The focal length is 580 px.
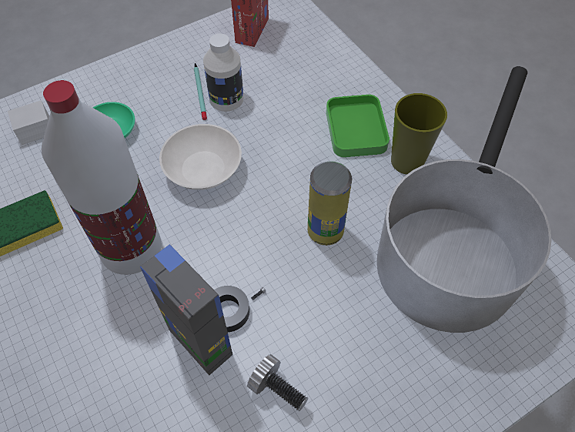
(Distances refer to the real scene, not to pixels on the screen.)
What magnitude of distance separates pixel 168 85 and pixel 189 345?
19.52 inches

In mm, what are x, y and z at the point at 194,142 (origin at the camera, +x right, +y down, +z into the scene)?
(-147, -115, 919)

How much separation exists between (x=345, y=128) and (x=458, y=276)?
11.85 inches

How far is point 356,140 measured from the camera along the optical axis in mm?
935

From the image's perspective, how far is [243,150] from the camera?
929 millimetres

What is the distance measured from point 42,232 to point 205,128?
28.4 centimetres

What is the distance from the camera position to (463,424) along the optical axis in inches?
27.67

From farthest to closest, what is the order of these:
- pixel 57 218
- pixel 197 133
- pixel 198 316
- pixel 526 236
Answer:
pixel 197 133, pixel 57 218, pixel 526 236, pixel 198 316

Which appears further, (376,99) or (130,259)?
(376,99)

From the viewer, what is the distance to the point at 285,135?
3.099 feet

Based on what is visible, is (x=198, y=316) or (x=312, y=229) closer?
(x=198, y=316)

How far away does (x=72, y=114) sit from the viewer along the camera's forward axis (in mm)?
583

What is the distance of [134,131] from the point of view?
950 mm

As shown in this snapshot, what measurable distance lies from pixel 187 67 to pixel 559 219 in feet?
3.706

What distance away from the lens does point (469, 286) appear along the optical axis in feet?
2.611

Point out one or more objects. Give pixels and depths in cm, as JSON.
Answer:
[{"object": "tray", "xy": [356, 125], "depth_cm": 95.2}, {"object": "block", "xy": [29, 122], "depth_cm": 91.3}, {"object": "bottle", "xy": [223, 74], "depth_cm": 90.3}, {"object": "pen", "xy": [200, 92], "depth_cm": 98.5}]

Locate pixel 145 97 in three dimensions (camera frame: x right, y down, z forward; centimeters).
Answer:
(-24.1, -20.1, 99.1)

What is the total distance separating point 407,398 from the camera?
0.720 m
